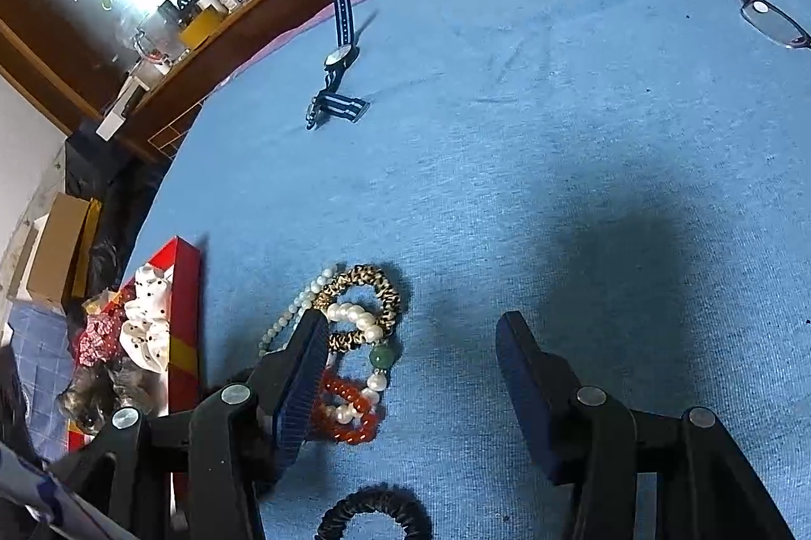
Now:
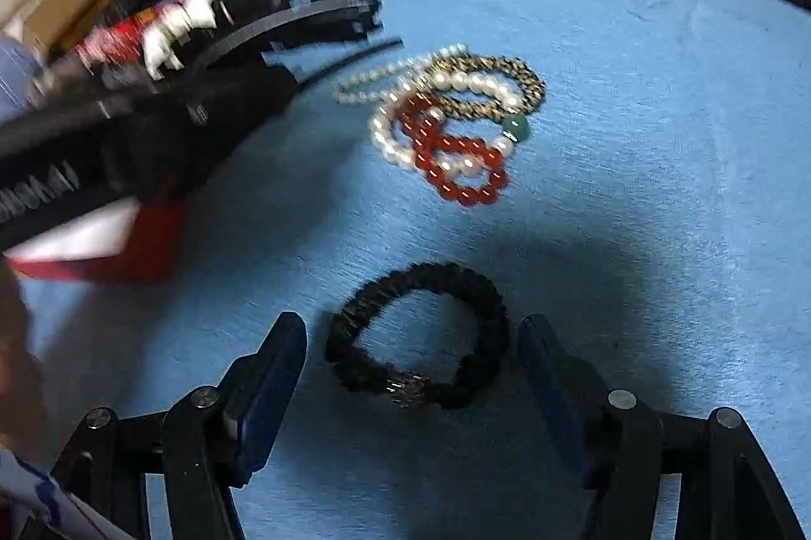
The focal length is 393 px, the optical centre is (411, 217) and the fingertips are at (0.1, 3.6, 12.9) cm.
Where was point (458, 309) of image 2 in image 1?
[385, 520]
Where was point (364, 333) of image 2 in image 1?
out of view
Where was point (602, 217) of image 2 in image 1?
[474, 408]
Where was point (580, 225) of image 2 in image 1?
[456, 424]
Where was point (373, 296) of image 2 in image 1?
[332, 522]
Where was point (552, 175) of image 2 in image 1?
[425, 381]
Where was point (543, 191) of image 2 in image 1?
[420, 400]
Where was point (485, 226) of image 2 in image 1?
[382, 451]
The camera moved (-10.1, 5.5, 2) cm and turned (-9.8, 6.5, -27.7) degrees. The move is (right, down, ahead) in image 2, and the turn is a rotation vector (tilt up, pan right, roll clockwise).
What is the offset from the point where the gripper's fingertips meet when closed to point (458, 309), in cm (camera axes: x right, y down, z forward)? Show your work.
In image 1: (385, 520)
Lens distortion: too large to triangulate
Estimated depth ≈ 13.3 cm
Right of the camera = (x − centre x) × depth / focal length = (458 − 411) × 13.3 / 393 = 1.6 cm
Down from the camera = (y − centre y) × depth / focal length = (309 − 217) × 13.3 / 393 = 3.1 cm
From the fingertips = (right, down, depth) − fingertips = (1.6, 3.1, 13.3) − (0.1, 3.6, 12.9) = (1.5, -0.5, 0.4) cm
Is that point where the fingertips would close? yes
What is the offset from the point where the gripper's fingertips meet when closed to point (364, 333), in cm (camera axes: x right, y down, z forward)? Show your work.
In image 1: out of view, so can't triangulate
Estimated depth ≈ 13.3 cm
Right of the camera ≈ -1.6 cm
Down from the camera ≈ 4.1 cm
From the fingertips = (right, down, depth) − fingertips = (-1.6, 4.1, 13.3) − (0.1, 3.6, 12.9) = (-1.7, 0.5, 0.4) cm
Is that point where the fingertips would close? yes
